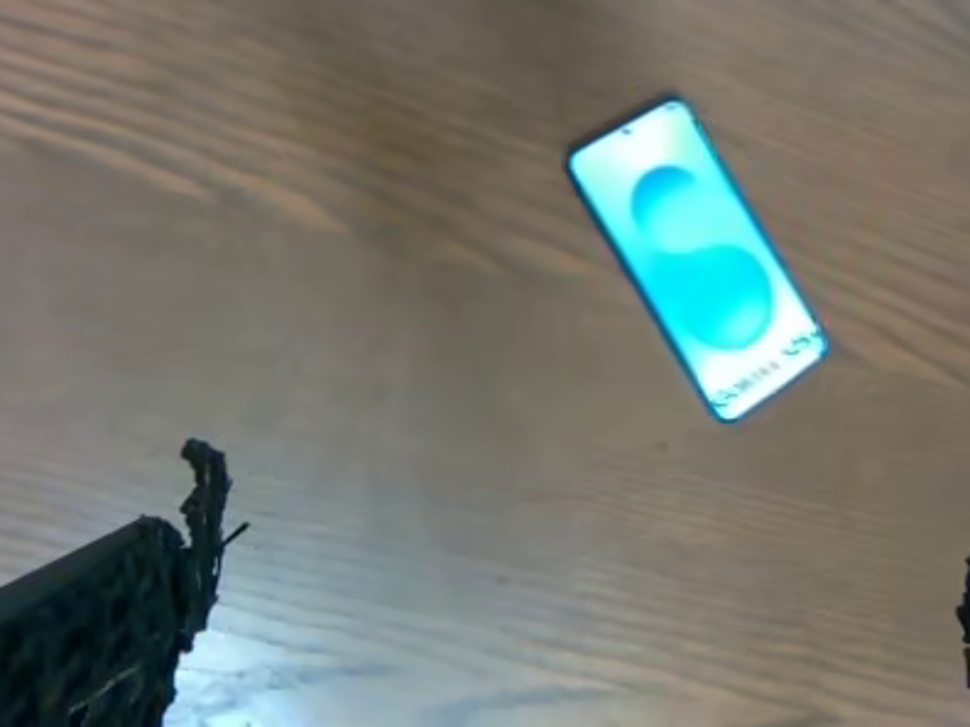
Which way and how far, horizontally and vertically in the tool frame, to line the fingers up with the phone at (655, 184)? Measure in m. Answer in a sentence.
The sideways and vertical offset from the gripper's axis to the phone at (655, 184) is 0.035m to the right and 0.059m down.
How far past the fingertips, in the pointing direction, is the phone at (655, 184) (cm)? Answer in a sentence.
Moving straight along its axis, the tool tip reaches the level of the phone at (655, 184) after 31.5cm.
